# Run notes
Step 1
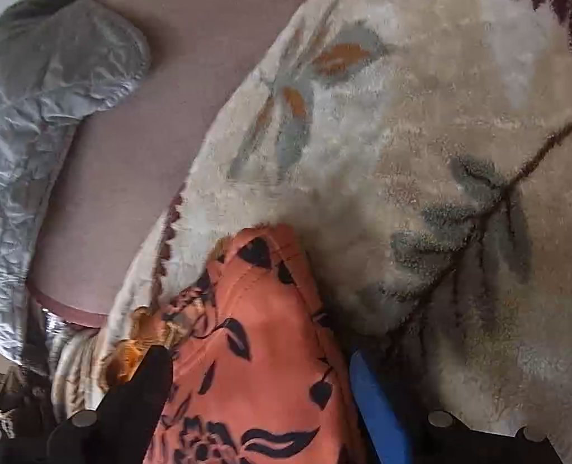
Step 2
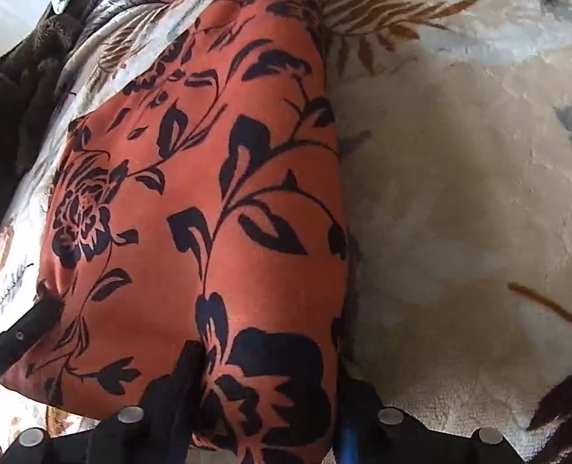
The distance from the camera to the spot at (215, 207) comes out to 11 cm.
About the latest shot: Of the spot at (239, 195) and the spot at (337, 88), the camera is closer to the spot at (239, 195).
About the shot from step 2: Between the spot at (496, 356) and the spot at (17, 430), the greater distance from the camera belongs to the spot at (17, 430).
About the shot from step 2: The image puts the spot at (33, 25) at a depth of 73 cm.
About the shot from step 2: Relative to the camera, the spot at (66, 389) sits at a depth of 13 cm.
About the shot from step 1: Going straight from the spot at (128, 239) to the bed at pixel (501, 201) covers 45 cm.
